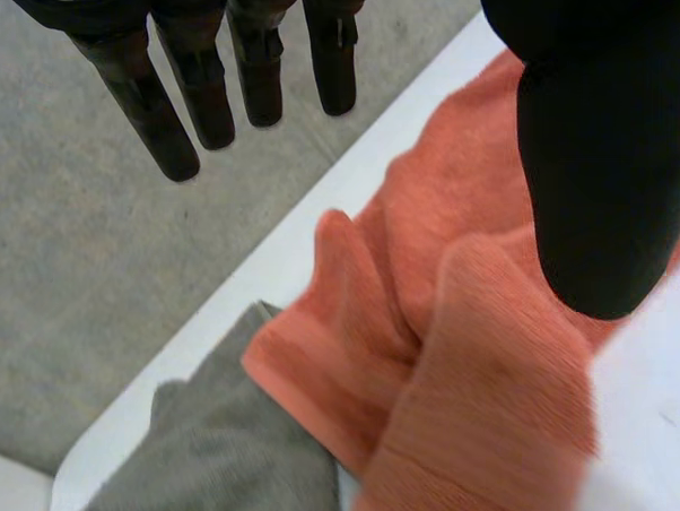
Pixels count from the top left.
Need depth of pixel (636, 417) from the camera. Use inches. Use a full sentence.
=> The camera sees pixel (636, 417) at a depth of 7.6 inches.
Which of these two is further from the camera: pixel (127, 123), pixel (356, 172)? Use a full sentence.
=> As for pixel (127, 123) and pixel (356, 172), the farther away is pixel (356, 172).
Pixel (472, 63) is how far from the camera (inches)? Use a full sentence.
=> The camera sees pixel (472, 63) at a depth of 24.3 inches.
